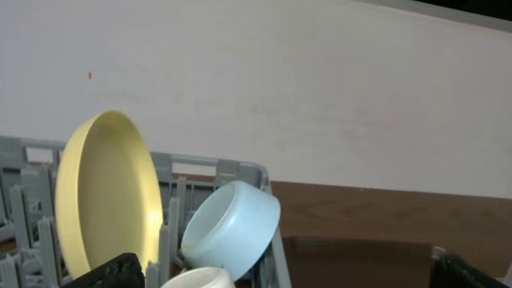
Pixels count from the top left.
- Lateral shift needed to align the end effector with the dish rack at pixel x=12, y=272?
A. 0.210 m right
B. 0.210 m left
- B
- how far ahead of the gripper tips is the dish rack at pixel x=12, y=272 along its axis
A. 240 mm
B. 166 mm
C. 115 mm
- C
